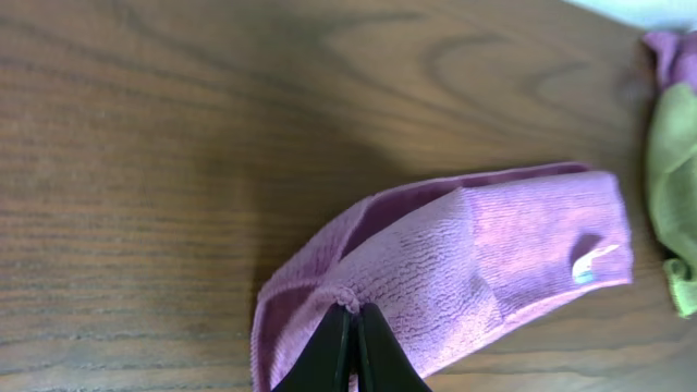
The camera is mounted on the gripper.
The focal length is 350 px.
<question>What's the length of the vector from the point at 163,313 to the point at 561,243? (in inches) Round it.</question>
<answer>approx. 10 in</answer>
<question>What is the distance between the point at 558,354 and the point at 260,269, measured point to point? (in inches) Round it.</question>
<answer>approx. 9 in</answer>
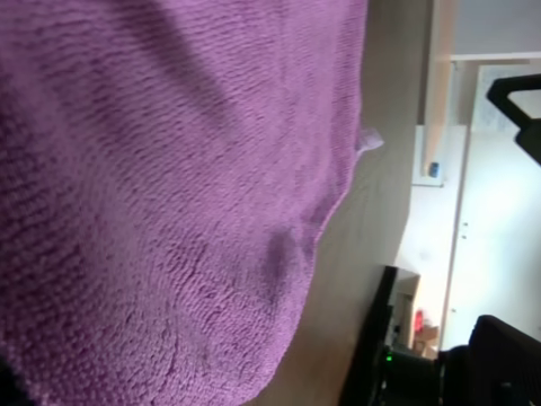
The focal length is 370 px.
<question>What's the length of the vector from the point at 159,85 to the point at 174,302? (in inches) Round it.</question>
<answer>approx. 2 in</answer>
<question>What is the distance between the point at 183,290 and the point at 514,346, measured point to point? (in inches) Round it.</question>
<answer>approx. 3 in</answer>
